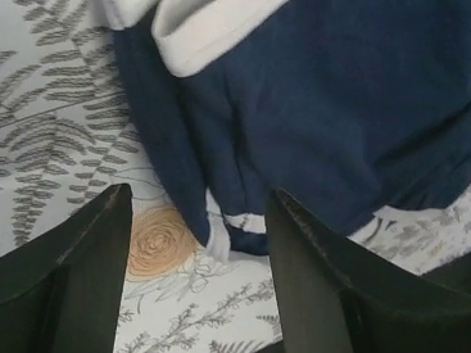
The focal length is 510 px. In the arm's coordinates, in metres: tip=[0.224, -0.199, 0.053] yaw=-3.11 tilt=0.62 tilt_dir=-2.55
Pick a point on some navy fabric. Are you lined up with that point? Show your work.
Navy fabric: at (344, 107)
Going straight down, the gripper lands at: (158, 156)
Offset right in the picture ≈ 0.080 m
Offset up in the picture ≈ -0.003 m
Picture right, in the arm's axes = (cos(yaw), sin(yaw)) = (cos(-3.11), sin(-3.11)) = (-1.000, -0.032)
Picture up, in the arm's axes = (-sin(yaw), cos(yaw)) = (0.032, -1.000)
Move = offset right * picture right + offset up * picture up = 0.080 * (-1.000, -0.032) + (-0.003) * (0.032, -1.000) = (-0.080, 0.000) m
Goal = tip + move = (0.224, -0.199) + (-0.080, 0.000) = (0.144, -0.199) m
Length of the move = sqrt((-0.080)^2 + 0.000^2) = 0.080 m
Lined up (within 0.02 m)? 0.080 >= 0.02, so no
